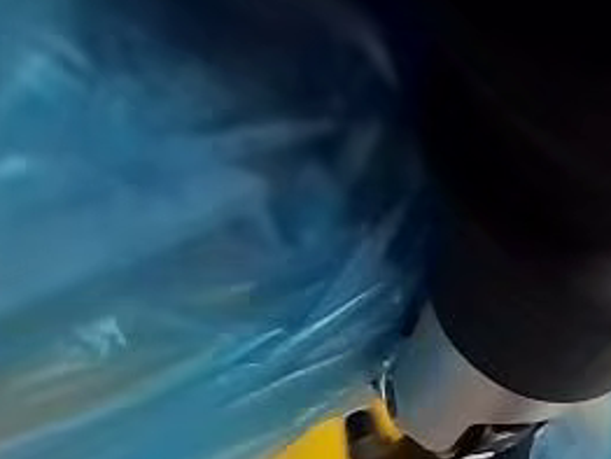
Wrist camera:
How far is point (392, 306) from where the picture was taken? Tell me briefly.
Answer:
108 millimetres from the camera.
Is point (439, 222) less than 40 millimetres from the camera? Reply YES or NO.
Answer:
NO
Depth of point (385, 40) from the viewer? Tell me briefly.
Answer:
About 113 millimetres.
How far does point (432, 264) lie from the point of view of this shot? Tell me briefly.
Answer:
103 millimetres or so.
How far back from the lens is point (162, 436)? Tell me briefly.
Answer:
About 106 millimetres.
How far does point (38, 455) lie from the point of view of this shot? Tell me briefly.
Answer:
106 millimetres, roughly.
